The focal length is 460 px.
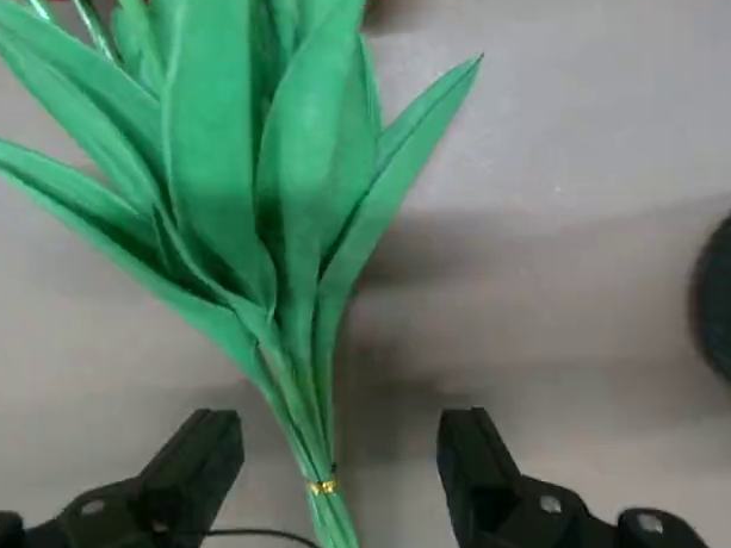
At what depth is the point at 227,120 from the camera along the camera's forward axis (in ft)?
0.329

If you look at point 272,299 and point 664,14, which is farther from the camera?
point 664,14

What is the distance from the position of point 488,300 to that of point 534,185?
0.164 ft

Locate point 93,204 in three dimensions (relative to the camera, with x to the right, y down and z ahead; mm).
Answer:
(-80, -21, 137)

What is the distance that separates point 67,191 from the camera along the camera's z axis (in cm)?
13.6

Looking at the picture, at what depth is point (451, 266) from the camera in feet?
0.617

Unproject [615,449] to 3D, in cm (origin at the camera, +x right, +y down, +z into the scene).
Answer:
(11.2, 7.8, 20.2)

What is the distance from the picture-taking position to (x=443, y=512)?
208mm

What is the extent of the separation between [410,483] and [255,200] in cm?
15.1

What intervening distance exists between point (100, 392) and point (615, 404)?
8.84 inches

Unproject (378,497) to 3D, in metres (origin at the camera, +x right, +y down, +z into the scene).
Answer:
(0.006, 0.101, 0.207)

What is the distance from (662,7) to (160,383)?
250 mm

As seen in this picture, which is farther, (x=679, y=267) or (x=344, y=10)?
(x=679, y=267)

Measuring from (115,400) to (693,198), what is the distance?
257 millimetres

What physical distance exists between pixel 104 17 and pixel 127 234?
87 mm

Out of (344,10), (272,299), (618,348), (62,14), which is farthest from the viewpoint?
(618,348)

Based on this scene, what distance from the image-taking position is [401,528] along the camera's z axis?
210 millimetres

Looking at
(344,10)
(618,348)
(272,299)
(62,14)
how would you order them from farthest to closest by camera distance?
(618,348)
(62,14)
(272,299)
(344,10)

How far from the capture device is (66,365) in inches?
7.84

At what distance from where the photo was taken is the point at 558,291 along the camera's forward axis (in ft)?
0.621

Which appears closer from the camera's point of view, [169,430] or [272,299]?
[272,299]

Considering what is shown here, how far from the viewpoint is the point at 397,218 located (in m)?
0.185

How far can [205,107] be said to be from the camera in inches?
3.81
